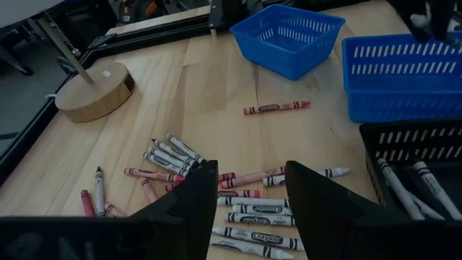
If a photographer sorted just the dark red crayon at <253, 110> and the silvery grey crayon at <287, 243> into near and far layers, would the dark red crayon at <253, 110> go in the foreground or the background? The background
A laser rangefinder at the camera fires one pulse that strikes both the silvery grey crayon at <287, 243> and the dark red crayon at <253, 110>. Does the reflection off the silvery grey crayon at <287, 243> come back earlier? Yes
